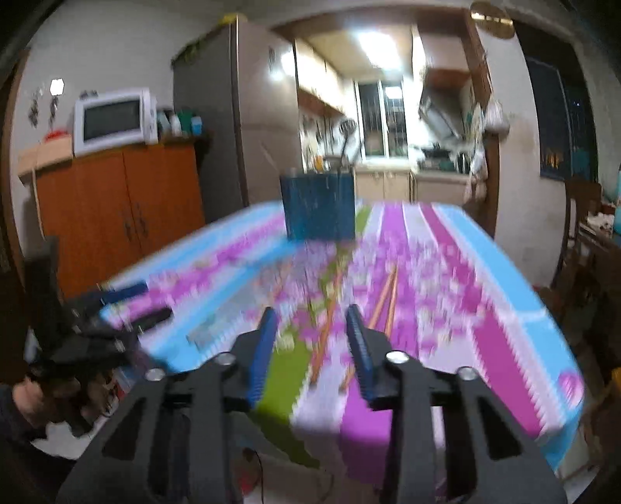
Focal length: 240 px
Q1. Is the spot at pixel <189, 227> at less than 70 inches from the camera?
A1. Yep.

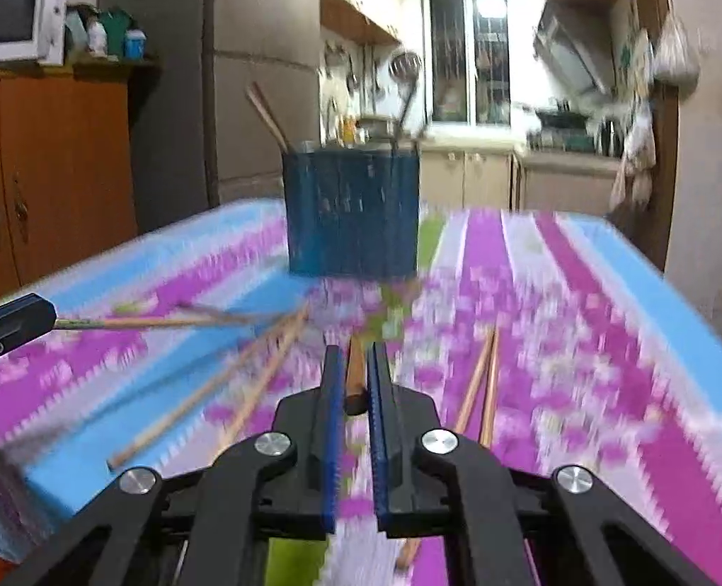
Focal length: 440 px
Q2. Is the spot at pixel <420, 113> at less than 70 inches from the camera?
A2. Nope.

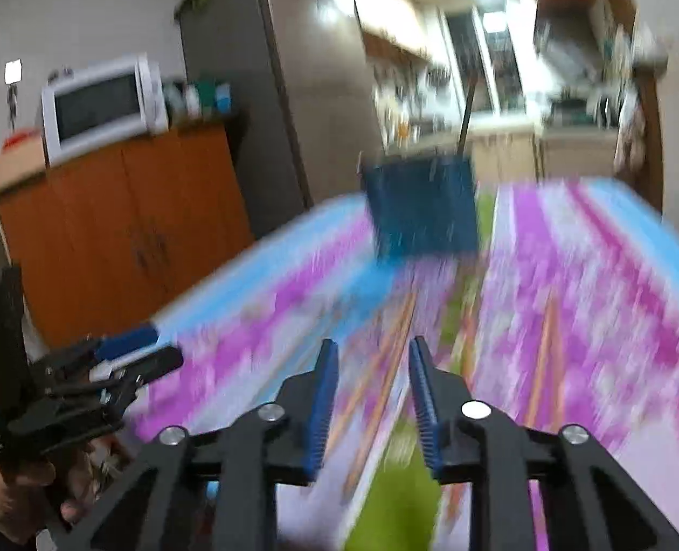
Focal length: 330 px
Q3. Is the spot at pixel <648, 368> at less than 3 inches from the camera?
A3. Nope.

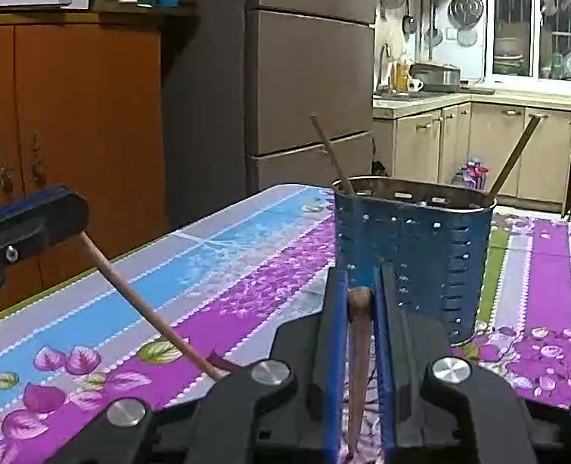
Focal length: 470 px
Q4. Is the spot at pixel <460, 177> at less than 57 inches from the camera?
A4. Nope.

